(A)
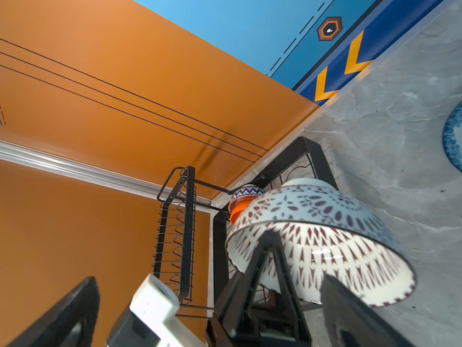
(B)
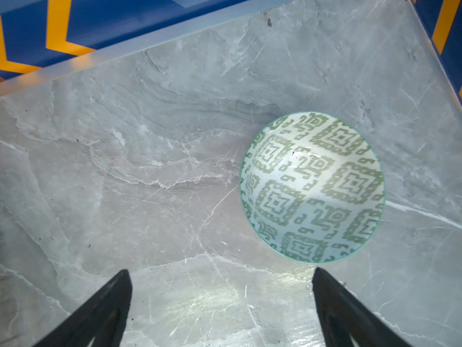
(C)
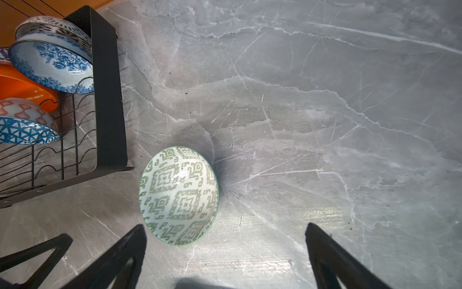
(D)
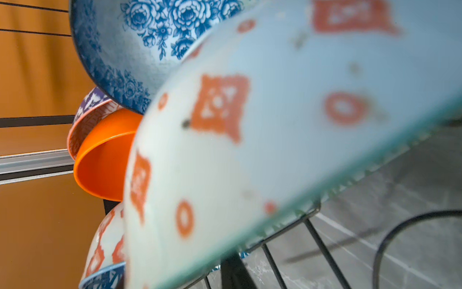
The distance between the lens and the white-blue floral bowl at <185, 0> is 141mm.
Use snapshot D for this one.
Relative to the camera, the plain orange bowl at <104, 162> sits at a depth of 201mm.
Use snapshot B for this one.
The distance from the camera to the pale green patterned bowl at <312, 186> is 214mm.
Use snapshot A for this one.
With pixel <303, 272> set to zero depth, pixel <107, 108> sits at 367mm.
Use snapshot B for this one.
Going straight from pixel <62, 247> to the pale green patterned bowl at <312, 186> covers 289mm.
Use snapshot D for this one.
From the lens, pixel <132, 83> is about 136mm away.
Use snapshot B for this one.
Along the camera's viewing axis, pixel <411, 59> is 239mm out.
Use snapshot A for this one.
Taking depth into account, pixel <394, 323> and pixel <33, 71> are 818mm apart.
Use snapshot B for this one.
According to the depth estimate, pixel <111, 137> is 231mm from the camera.
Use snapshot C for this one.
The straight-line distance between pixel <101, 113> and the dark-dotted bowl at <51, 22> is 163mm.
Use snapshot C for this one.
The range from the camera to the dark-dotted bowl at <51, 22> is 260mm.
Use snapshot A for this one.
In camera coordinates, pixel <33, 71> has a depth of 474mm.
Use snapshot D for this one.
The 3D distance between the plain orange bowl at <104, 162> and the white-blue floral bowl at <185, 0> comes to 142mm.
